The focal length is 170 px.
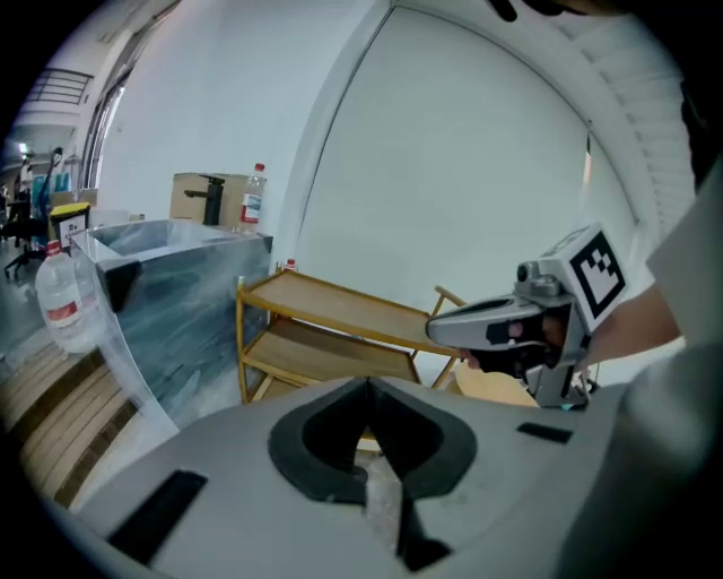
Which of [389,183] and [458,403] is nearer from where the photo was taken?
[458,403]

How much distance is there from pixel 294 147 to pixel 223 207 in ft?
1.22

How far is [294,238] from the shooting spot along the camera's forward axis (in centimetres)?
73.6

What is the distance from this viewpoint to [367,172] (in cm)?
66.4

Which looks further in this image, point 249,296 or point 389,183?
point 389,183

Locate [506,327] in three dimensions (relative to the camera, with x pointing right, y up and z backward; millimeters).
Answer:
(117, -31, -114)

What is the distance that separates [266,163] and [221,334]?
0.61 meters

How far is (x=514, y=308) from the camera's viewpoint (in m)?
0.12

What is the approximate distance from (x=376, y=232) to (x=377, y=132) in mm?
466

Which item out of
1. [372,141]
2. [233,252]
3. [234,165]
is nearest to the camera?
[233,252]

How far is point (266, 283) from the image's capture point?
0.51 metres

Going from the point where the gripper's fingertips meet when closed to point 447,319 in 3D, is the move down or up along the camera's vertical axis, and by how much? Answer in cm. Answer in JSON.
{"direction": "up", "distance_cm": 2.5}

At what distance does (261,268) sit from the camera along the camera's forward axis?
1.784ft

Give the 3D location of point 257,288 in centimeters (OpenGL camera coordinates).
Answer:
(-31.8, 0.2, -45.9)

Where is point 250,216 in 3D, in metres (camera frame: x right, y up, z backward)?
(-0.366, 0.236, -0.465)

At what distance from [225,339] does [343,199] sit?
2.307 feet

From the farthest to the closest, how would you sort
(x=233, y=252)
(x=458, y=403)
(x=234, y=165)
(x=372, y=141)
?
(x=372, y=141) > (x=234, y=165) > (x=233, y=252) > (x=458, y=403)

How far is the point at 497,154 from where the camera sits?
59.8 cm

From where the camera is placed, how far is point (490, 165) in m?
0.62

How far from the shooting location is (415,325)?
1.922 feet

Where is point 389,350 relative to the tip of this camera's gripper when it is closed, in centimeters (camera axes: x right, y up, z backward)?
(11.4, -23.6, -67.4)

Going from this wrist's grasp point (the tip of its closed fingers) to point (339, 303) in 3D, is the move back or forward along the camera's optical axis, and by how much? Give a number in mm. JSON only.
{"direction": "forward", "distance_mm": 452}

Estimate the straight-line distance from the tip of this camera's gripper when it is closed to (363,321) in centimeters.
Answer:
38.4

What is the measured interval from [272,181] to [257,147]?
173 mm

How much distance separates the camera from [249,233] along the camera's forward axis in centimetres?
49.0

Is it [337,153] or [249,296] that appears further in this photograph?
[337,153]

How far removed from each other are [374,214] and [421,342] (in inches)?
22.52
